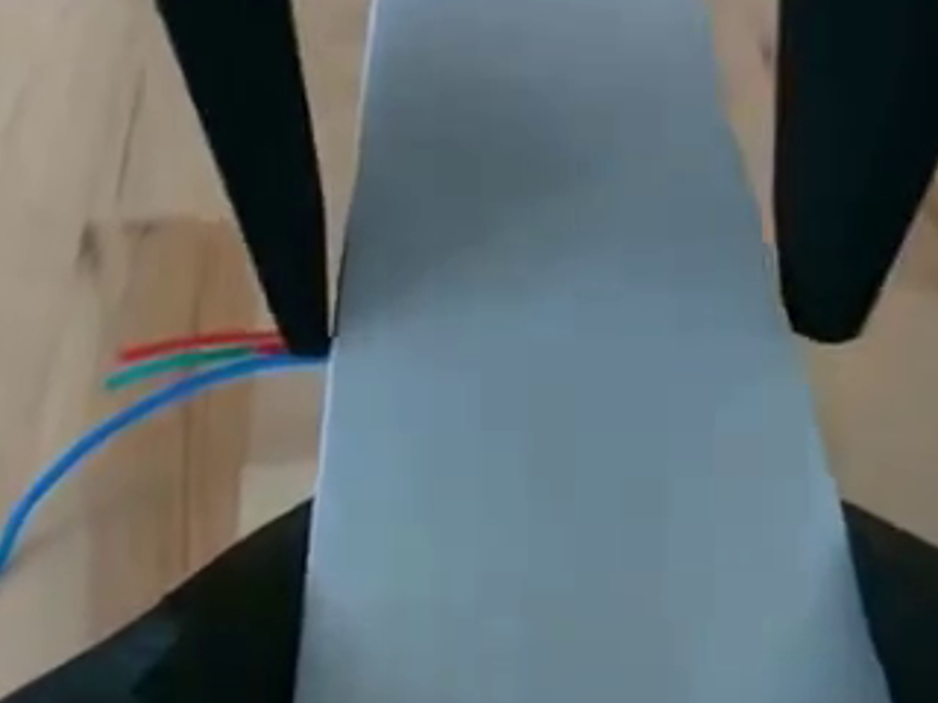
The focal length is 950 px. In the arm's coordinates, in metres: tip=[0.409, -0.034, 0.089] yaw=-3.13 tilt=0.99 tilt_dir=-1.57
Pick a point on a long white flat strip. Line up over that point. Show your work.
Long white flat strip: at (552, 408)
Spot straight below the gripper: (577, 521)
Gap right in the image ≈ -0.004 m
Gap up in the image ≈ 0.003 m
Image right, in the arm's axes = (cos(yaw), sin(yaw)) = (cos(-3.13), sin(-3.13)) = (-1.000, -0.012)
Image up, in the arm's axes = (-sin(yaw), cos(yaw)) = (0.012, -1.000)
Move = gap right × image right + gap up × image up = -0.004 × (-1.000, -0.012) + 0.003 × (0.012, -1.000) = (0.004, -0.003) m
Target = tip + move = (0.409, -0.034) + (0.004, -0.003) = (0.413, -0.037) m
Length of the move = √(0.004² + (-0.003)²) = 0.005 m
Already lined up (within 0.02 m)? 0.005 < 0.02, so yes
